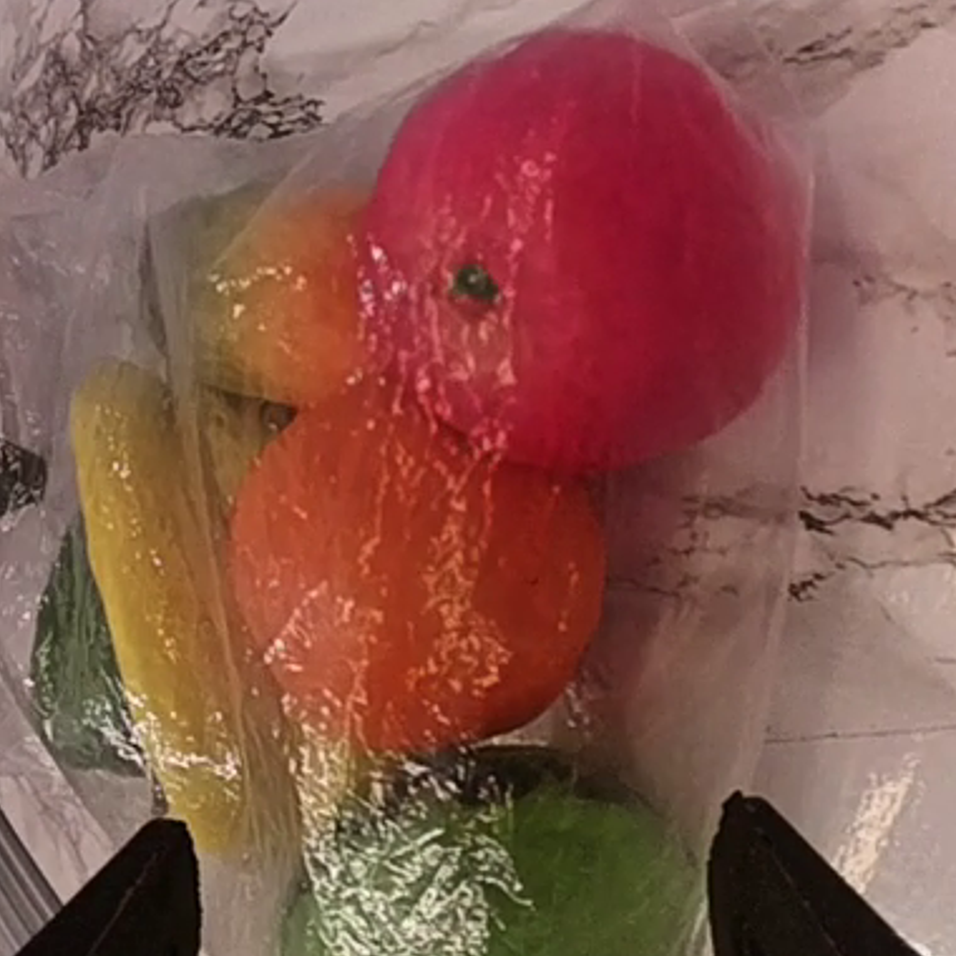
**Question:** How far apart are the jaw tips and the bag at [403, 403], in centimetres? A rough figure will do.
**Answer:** 7 centimeters.

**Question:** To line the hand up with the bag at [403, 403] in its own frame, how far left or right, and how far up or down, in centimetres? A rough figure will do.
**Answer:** It's 1 centimeter left and 3 centimeters up in the gripper's frame.

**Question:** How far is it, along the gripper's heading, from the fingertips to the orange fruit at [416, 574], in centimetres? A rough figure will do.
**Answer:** 5 centimeters.

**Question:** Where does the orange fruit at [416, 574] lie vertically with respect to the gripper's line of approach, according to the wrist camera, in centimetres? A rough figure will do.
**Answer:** Up 1 centimeter.

